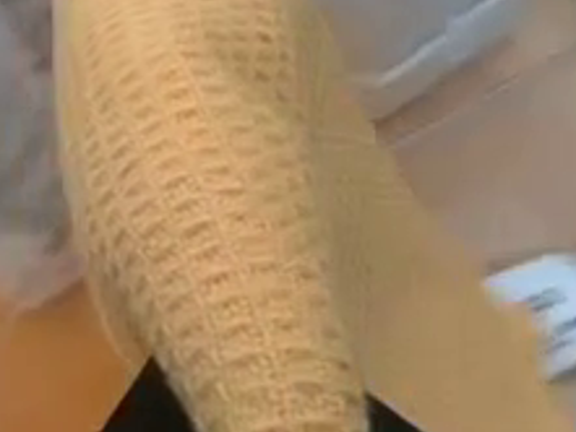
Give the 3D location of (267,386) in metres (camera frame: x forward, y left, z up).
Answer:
(0.072, 0.002, -0.014)

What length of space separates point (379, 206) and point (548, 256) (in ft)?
0.54

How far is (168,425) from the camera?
7.6 centimetres

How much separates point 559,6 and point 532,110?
0.06 meters

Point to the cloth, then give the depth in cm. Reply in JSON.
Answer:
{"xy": [230, 251], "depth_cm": 7.9}

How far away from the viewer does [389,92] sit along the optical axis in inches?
12.91

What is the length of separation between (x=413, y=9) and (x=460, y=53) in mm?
39

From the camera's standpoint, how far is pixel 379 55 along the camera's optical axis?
0.31 m

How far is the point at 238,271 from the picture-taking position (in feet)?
0.25

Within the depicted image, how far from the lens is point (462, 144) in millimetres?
335

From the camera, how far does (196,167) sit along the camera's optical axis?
0.08 metres

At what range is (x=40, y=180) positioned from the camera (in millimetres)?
288

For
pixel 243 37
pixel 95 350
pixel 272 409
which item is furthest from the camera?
pixel 95 350

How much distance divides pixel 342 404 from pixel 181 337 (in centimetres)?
1.6

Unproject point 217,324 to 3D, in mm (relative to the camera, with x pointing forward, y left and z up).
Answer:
(75, 6, -10)

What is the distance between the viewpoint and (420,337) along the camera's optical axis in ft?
0.49

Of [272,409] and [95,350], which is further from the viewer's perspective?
[95,350]

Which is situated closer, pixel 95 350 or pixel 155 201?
pixel 155 201
